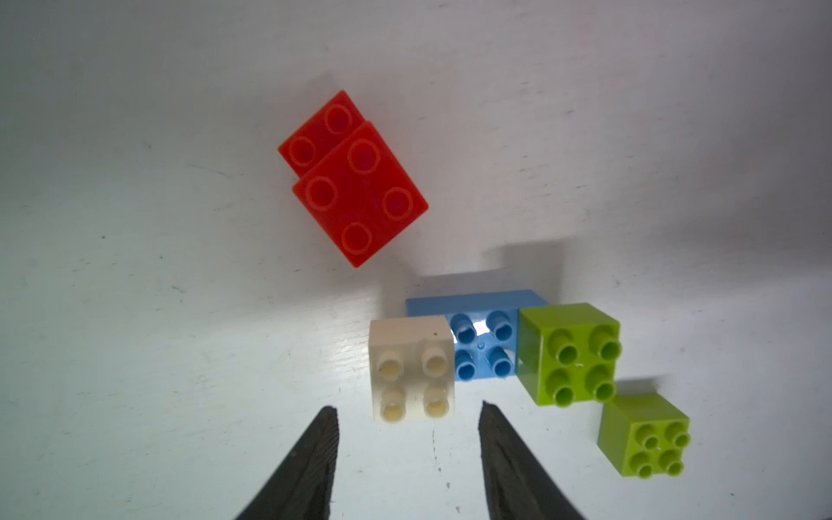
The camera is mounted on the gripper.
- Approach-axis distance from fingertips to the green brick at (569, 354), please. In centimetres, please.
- The green brick at (569, 354) is 2.1 centimetres ahead.
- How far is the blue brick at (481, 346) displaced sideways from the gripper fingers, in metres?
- Something like 0.031 metres right.
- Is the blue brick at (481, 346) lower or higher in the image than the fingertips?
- The blue brick at (481, 346) is higher in the image.
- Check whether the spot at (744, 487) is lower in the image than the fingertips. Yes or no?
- Yes.
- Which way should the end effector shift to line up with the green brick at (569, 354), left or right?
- The green brick at (569, 354)? right.
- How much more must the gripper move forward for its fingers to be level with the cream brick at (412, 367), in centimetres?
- Something like 1.5 centimetres.
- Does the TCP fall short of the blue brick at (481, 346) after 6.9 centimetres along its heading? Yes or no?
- no
